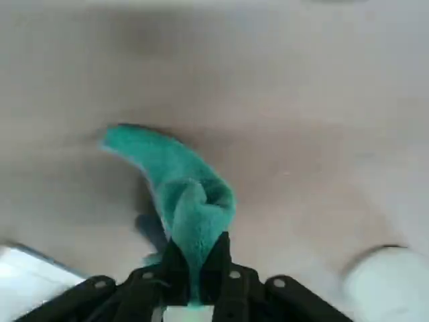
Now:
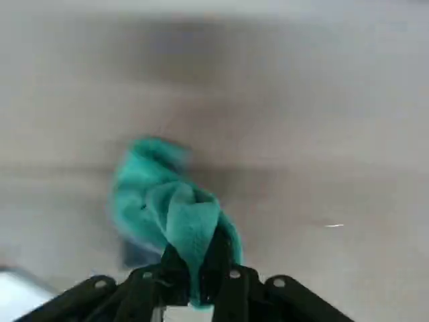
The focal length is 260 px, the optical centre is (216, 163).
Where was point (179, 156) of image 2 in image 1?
[153, 129]
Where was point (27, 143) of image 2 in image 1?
[24, 130]
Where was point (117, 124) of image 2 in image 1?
[100, 107]
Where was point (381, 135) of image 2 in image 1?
[304, 99]
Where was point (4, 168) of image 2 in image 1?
[5, 153]
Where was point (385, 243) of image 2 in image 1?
[321, 185]
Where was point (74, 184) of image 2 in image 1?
[67, 161]
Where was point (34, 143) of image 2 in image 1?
[30, 130]
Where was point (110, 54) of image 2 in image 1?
[89, 52]
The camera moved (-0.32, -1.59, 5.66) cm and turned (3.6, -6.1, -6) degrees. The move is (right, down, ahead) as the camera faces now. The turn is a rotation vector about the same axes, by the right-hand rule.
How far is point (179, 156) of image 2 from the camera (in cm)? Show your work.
Match in image 1: (153, 129)
Lens distortion: small
Without the rotation = (153, 129) rotated by (-3.6, 6.1, 6) degrees = (185, 141)
Parallax in y = 141 - 156 = -15 px
Pixels from centre = 141 - 163 = -22 px
Depth = (focal length * move down - pixels from centre * move ahead) / parallax = (260 * (-1.59) - (-22) * 5.66) / (-15) = (-413.4 - (-124.52)) / (-15) = -288.88 / (-15) = 19.3 cm
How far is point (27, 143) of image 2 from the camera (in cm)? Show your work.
Match in image 1: (24, 130)
Lens distortion: small
Without the rotation = (24, 130) rotated by (-3.6, 6.1, 6) degrees = (68, 131)
Parallax in x = 68 - 27 = 41 px
Pixels from centre = 68 - 216 = -148 px
Depth = (focal length * move right - pixels from centre * move ahead) / parallax = (260 * (-0.32) - (-148) * 5.66) / 41 = (-83.2 - (-837.68)) / 41 = 754.48 / 41 = 18.4 cm
